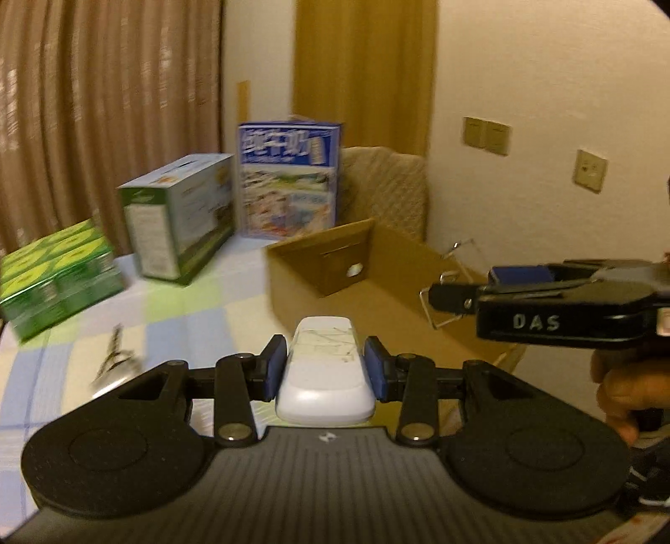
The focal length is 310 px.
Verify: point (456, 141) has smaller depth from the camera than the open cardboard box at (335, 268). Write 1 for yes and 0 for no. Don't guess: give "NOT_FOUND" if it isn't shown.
0
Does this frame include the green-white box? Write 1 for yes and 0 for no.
1
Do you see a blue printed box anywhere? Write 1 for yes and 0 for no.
1
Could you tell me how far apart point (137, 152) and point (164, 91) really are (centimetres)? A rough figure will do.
31 cm
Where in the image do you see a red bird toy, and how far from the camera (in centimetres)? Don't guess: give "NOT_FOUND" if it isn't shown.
NOT_FOUND
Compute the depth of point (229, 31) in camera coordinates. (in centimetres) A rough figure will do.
103 cm
